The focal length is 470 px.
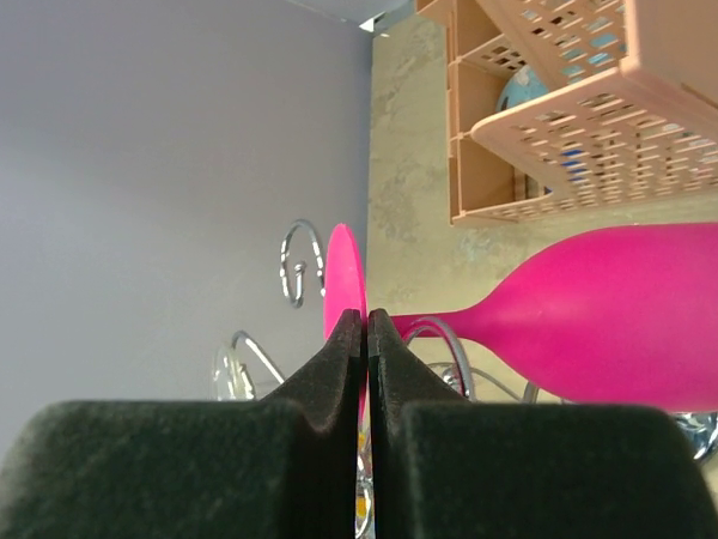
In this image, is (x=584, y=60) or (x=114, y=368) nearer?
(x=584, y=60)

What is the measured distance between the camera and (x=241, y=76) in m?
0.681

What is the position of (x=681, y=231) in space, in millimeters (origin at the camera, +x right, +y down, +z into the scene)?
(121, -14, 172)

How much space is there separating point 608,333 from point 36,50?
662mm

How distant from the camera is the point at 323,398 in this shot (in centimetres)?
8.0

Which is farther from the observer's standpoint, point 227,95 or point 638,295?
point 227,95

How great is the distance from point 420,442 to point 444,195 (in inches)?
23.58

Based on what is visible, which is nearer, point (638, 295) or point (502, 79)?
point (638, 295)

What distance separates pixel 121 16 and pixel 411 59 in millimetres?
385

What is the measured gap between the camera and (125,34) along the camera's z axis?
1.953 feet

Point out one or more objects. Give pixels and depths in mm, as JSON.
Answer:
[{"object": "pink spoon", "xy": [625, 316], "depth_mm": 156}]

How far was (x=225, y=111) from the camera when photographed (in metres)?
0.670

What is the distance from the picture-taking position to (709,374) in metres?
0.153

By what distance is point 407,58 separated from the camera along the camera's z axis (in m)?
0.681

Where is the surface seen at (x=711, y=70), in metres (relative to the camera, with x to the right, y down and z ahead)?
(0.150, -0.085, 0.194)

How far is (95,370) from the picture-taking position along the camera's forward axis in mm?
594

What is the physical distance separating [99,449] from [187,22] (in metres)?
0.729

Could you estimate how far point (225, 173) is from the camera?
2.211ft
